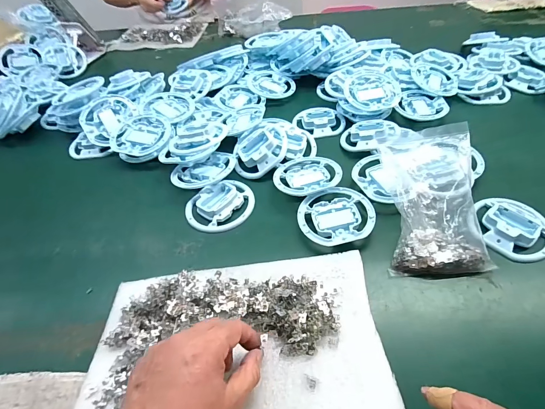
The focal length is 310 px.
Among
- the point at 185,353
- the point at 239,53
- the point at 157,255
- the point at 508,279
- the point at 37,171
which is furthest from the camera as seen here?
the point at 239,53

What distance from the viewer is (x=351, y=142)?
0.55 metres

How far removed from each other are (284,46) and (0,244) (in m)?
0.68

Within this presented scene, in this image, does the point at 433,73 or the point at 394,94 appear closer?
the point at 394,94

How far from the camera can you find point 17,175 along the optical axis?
25.78 inches

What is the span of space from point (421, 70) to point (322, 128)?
0.968 ft

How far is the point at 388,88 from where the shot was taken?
0.58 m

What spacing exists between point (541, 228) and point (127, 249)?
0.57 metres

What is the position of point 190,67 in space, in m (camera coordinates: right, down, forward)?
(-0.190, -0.327, 0.754)

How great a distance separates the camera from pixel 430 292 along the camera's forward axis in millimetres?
354

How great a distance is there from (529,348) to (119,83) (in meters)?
0.89

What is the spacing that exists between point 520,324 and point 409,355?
0.428ft

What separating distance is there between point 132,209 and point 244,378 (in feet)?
1.13

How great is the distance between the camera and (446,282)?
362 mm

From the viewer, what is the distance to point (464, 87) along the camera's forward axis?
61.3 centimetres

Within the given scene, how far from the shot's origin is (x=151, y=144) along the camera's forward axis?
0.58 m

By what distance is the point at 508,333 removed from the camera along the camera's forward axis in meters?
0.31

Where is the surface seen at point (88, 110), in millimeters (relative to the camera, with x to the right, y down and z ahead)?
(-360, -187, 648)

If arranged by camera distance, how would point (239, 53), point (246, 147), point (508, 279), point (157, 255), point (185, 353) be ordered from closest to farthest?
point (185, 353)
point (508, 279)
point (157, 255)
point (246, 147)
point (239, 53)

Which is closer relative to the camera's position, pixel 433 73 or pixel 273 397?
pixel 273 397

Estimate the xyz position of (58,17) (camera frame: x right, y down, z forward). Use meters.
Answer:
(-0.609, -0.538, 0.950)

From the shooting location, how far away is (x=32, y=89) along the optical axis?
829mm

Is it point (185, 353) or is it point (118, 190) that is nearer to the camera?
point (185, 353)
